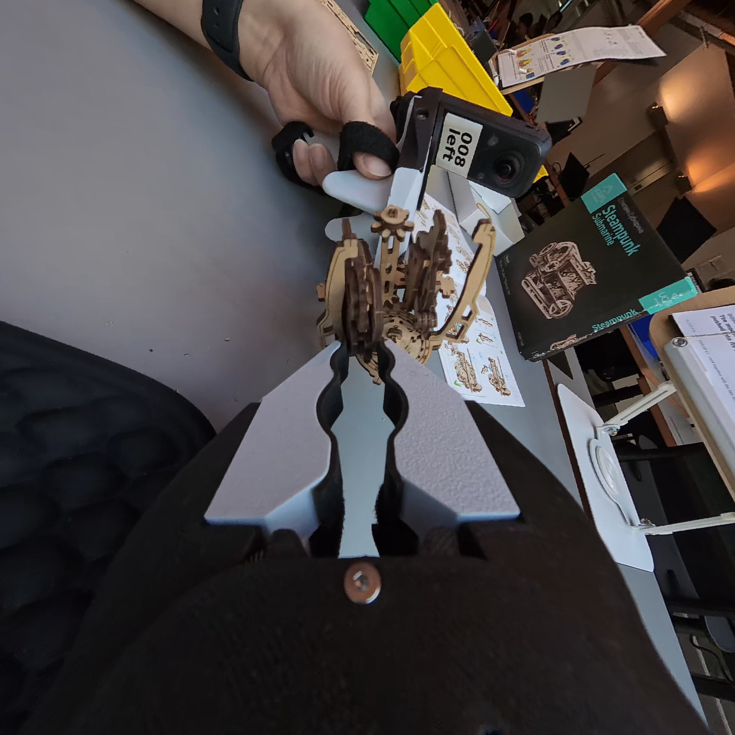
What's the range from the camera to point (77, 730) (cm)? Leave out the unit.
3.7

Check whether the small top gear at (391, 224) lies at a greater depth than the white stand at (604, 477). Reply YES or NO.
NO

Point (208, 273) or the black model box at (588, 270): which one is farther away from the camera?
black model box at (588, 270)

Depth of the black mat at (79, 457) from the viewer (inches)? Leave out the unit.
3.7

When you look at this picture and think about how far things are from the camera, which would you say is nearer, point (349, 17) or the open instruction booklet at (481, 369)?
open instruction booklet at (481, 369)

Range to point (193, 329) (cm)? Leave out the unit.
15.1

